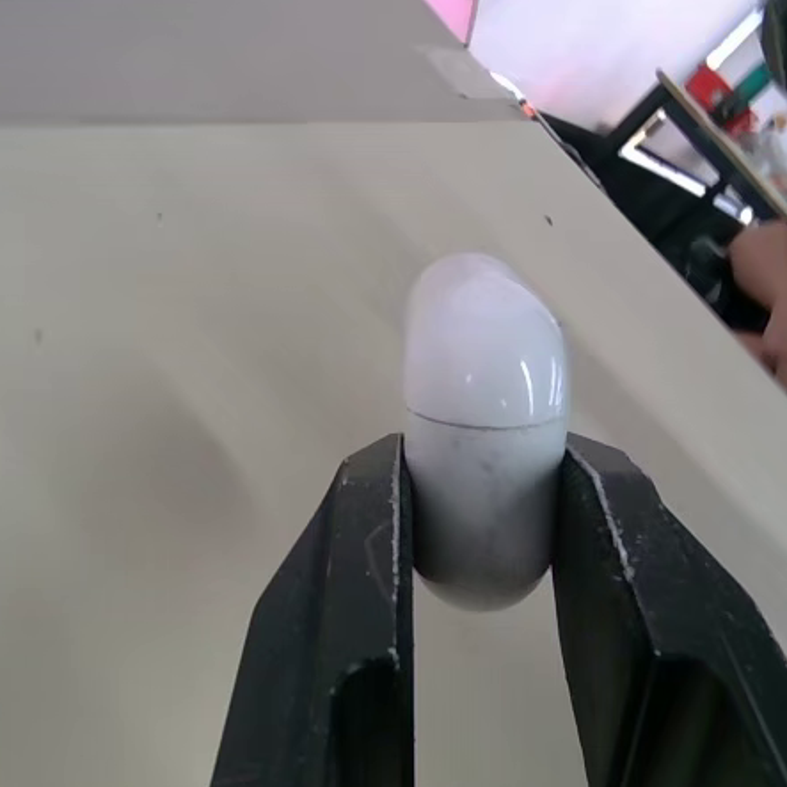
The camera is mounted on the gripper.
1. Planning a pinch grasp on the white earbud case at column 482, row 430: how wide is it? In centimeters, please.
Roughly 1.9 centimeters.
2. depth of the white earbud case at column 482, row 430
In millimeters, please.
I'd estimate 78 millimeters.
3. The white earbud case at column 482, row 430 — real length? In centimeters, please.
Somewhere around 4.4 centimeters.
